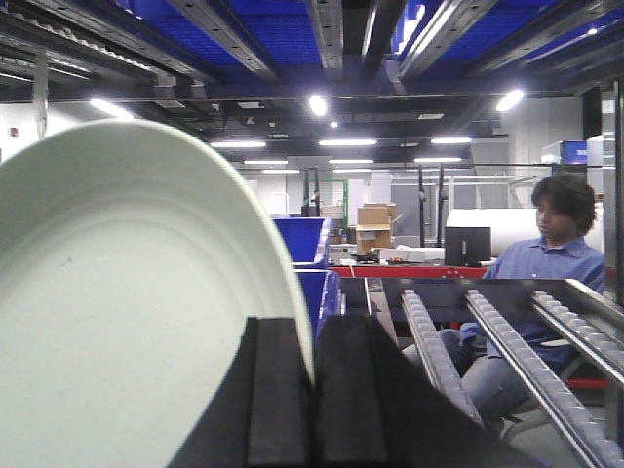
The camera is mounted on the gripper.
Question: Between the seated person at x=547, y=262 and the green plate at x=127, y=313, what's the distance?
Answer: 2.063 m

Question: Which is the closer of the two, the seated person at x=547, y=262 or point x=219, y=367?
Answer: Point x=219, y=367

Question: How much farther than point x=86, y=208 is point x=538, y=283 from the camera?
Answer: 1.005 m

